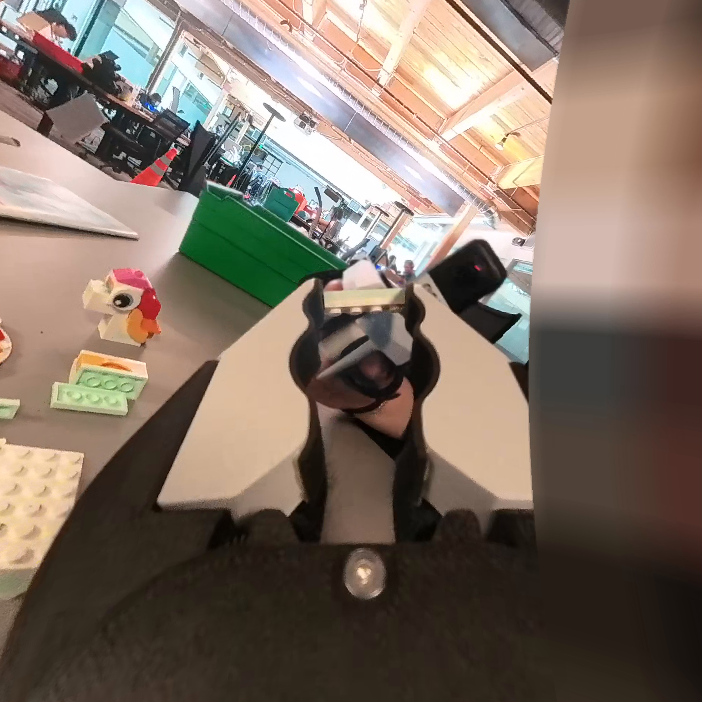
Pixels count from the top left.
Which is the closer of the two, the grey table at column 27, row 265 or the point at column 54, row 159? the grey table at column 27, row 265
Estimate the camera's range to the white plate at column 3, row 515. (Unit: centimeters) about 12.7cm
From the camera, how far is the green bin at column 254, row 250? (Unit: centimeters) about 50.4cm
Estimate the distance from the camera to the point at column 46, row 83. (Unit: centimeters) about 440.1cm
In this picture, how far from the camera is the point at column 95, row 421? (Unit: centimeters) about 19.4cm
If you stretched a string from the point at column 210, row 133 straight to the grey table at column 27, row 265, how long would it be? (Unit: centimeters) about 217.0cm
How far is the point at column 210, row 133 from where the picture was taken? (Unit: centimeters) about 201.7cm
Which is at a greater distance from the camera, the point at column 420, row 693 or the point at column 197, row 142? the point at column 197, row 142
